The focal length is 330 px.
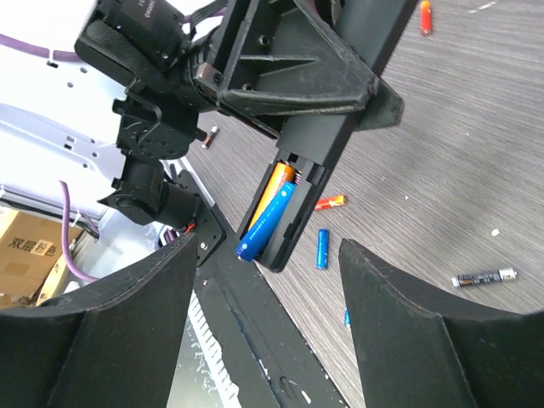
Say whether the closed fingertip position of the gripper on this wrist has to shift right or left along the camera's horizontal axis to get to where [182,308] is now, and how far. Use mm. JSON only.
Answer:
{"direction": "left", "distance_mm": 32}

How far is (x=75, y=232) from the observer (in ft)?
2.636

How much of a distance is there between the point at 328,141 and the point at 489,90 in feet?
0.800

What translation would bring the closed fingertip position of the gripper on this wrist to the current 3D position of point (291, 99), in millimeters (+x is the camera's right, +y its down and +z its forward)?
(11, -67, 6)

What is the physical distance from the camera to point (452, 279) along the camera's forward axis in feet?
0.860

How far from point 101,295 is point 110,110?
9.85 inches

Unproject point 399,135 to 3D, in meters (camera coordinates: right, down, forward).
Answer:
(0.133, -0.071, 0.347)

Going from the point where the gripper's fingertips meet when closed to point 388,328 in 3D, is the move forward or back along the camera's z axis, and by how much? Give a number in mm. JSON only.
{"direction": "back", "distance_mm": 63}

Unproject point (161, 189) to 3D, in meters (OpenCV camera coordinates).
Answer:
(-0.158, -0.021, 0.467)

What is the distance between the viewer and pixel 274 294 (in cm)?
38.1

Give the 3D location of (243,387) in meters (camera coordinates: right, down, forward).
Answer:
(-0.032, 0.200, 0.360)

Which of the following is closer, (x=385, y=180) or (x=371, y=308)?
(x=371, y=308)

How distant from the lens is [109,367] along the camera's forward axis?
0.070 meters

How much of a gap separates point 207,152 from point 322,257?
32.4 centimetres

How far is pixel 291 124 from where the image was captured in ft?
0.556

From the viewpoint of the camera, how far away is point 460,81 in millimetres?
324

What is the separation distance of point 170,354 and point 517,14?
1.322ft

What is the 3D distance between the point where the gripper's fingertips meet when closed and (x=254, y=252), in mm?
12

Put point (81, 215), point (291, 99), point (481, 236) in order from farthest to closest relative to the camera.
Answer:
point (81, 215) → point (481, 236) → point (291, 99)

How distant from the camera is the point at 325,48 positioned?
155mm

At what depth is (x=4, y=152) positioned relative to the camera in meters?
0.347

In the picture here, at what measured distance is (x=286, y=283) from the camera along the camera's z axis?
0.375 m

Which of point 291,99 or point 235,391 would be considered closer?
point 291,99

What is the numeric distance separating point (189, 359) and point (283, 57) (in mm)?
396

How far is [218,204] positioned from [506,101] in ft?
1.228

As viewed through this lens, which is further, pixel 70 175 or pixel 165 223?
pixel 165 223

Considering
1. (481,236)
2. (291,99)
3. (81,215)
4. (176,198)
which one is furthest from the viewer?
(81,215)
